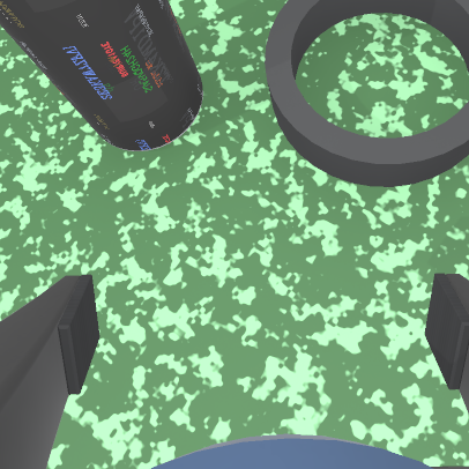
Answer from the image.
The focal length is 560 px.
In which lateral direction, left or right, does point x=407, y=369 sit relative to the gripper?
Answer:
Relative to my fingers, point x=407, y=369 is on my right.
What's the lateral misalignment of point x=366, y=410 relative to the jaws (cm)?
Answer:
The left/right gap between the gripper fingers and point x=366, y=410 measures 3.8cm right.
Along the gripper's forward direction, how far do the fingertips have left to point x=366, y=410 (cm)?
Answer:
In the pointing direction, the distance still to close between the jaws and point x=366, y=410 is 4.5cm.
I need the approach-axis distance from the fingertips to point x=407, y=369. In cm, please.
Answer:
Point x=407, y=369 lies ahead of the gripper tips, along the gripper axis, by 5.3cm.
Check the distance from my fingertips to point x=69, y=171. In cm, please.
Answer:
The straight-line distance between the gripper tips and point x=69, y=171 is 15.5cm.
